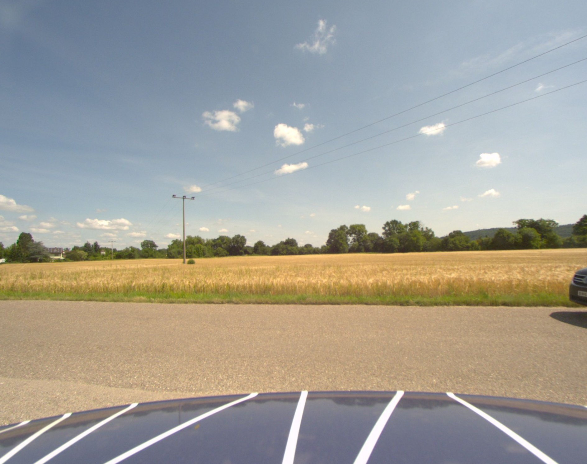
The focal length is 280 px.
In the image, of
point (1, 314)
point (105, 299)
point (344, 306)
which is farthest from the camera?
point (105, 299)

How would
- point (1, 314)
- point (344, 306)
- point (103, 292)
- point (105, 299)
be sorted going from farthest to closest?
point (103, 292)
point (105, 299)
point (1, 314)
point (344, 306)

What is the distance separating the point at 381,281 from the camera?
924cm

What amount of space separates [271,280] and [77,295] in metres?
8.18

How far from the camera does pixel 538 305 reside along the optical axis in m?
6.61

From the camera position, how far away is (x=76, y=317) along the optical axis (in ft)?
24.4

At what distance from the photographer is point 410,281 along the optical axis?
30.6 ft

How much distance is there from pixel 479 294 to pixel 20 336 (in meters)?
11.3

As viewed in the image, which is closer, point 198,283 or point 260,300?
point 260,300

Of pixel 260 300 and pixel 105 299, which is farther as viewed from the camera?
pixel 105 299

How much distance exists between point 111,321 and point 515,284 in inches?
436

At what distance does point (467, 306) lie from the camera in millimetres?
6644

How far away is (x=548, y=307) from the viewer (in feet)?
20.6

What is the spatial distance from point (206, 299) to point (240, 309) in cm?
153

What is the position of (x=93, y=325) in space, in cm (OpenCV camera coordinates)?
(-452, 213, 654)

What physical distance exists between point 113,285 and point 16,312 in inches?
128

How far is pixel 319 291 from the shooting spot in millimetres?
9095

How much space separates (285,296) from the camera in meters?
9.32

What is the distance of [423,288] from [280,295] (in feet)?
15.0

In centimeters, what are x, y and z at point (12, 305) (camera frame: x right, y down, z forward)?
(-941, 249, 983)

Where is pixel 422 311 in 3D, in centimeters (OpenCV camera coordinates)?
(321, 196, 676)

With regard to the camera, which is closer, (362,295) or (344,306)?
(344,306)

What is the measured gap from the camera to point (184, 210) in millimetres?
52932
